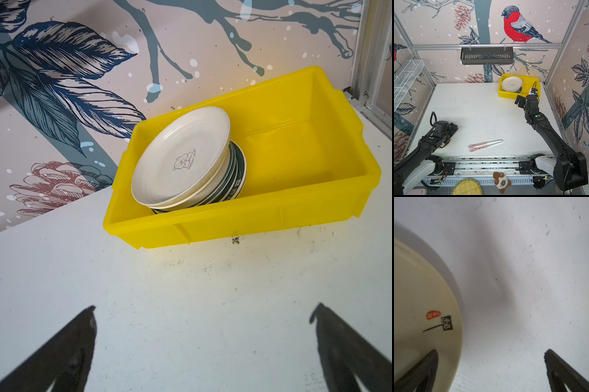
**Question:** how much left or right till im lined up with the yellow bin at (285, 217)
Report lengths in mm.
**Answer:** right 109

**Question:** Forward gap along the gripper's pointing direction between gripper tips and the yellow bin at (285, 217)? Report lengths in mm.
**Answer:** 191

